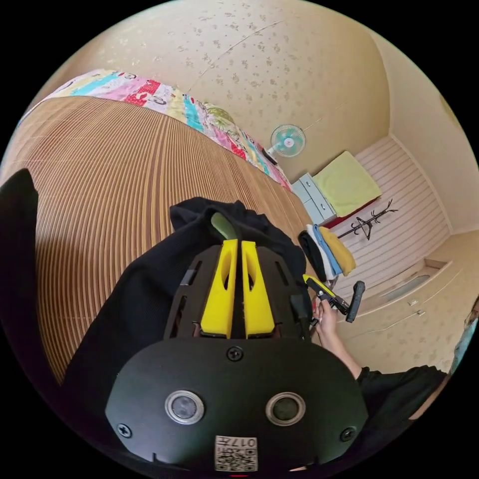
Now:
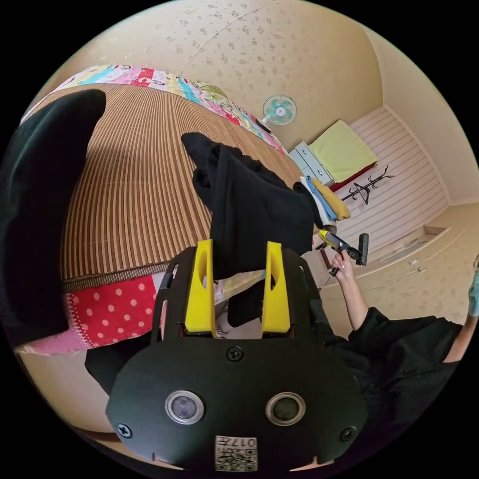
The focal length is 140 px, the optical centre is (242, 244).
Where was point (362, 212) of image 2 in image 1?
[363, 247]
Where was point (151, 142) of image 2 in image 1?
[118, 218]
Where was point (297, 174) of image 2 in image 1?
[301, 215]
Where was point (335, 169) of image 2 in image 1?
[338, 203]
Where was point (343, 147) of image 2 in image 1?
[348, 181]
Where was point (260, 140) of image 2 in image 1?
[265, 178]
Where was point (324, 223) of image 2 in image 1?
[328, 278]
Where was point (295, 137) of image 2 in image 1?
[300, 168]
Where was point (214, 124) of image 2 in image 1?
[215, 163]
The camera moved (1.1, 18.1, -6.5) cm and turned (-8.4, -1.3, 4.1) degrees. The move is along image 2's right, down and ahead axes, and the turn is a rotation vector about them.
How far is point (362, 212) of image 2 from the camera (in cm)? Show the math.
Match in image 1: (363, 247)
Lens distortion: too large to triangulate
Estimated depth ~ 181.3 cm
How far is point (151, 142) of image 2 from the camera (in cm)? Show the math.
Match in image 1: (118, 218)
Lens distortion: too large to triangulate
Estimated depth ~ 23.2 cm
